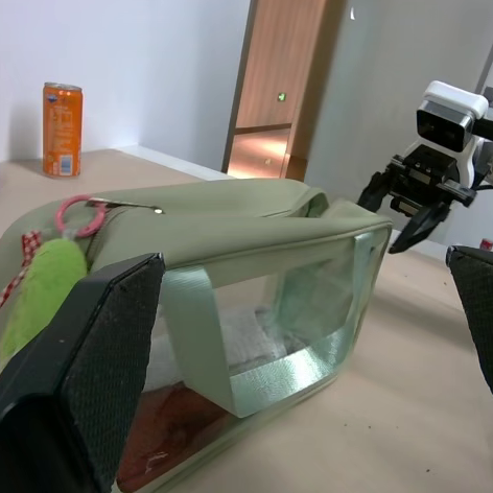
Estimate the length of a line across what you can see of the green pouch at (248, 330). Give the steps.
Actual size ≈ 17.2 cm
Opposite edges: (228, 180), (261, 421)
Size in the image = sqrt((261 - 228)^2 + (421 - 180)^2) = 243 px
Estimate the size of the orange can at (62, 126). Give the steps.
Actual size ≈ 14.5 cm
Opposite edges: (62, 84), (62, 175)
Size in the image = 175 - 84 = 91 px
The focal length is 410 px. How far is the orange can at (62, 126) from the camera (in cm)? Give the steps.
Depth = focal length * actual size / size in the image = 410 * 14.5 / 91 = 65.3 cm
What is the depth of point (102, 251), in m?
0.174
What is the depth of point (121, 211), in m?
0.202
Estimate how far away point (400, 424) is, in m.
0.319
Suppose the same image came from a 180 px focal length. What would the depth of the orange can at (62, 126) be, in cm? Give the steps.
Depth = focal length * actual size / size in the image = 180 * 14.5 / 91 = 28.7 cm
